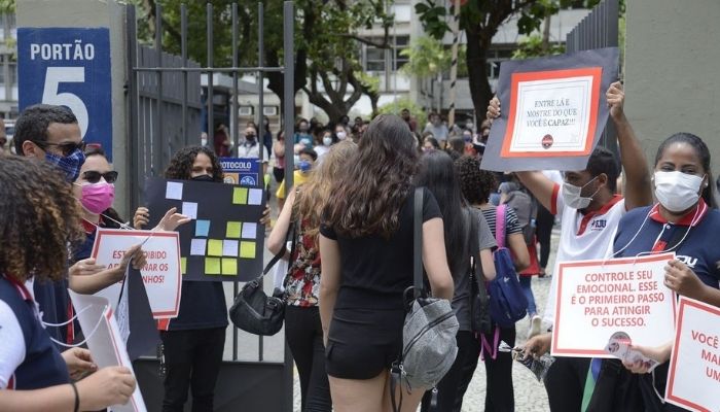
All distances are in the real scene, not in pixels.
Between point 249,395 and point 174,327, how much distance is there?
83 centimetres

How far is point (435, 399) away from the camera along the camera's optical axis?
14.3ft

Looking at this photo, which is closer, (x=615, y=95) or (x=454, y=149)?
(x=615, y=95)

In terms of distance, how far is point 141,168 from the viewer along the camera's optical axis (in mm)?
5855

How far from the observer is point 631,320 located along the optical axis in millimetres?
3551

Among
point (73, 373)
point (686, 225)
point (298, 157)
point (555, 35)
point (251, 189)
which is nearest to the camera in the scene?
point (73, 373)

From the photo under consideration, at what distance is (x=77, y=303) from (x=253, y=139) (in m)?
13.3

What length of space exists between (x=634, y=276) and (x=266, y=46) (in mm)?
18655

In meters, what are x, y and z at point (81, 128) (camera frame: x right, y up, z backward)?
(-1.69, 0.47, -5.66)

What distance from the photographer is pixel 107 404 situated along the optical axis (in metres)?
2.53

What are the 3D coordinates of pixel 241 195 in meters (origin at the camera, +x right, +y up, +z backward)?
(-0.68, 0.06, -5.34)

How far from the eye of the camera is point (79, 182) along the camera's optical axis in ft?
14.3

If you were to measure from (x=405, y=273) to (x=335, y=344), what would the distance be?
43 cm

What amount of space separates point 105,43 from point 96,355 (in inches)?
127

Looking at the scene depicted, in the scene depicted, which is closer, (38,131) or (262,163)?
(38,131)

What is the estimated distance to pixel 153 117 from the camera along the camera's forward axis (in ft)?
20.4

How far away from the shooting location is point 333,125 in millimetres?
23766

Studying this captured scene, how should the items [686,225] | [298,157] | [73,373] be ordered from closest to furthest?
1. [73,373]
2. [686,225]
3. [298,157]

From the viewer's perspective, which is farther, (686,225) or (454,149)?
(454,149)

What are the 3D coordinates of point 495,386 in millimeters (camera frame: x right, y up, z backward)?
(824, -1099, -5668)

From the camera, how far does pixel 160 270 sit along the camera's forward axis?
185 inches

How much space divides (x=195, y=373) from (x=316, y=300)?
0.96 meters

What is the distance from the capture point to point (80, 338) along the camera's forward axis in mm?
3326
